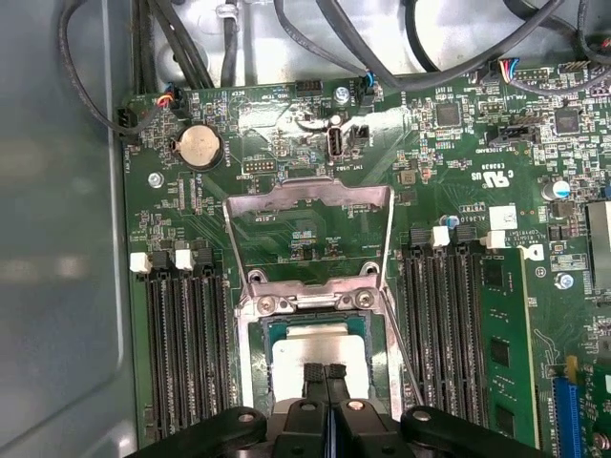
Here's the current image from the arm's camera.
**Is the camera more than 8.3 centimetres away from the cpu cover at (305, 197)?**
yes

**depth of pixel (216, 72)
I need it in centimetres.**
Close to 20.6 centimetres.

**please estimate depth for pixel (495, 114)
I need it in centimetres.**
Around 18.6 centimetres.

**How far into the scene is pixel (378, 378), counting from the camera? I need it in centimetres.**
Maybe 18.0 centimetres.

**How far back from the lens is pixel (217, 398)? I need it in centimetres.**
18.0 centimetres.

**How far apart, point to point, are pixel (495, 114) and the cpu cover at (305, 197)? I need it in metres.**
roughly 0.102 metres

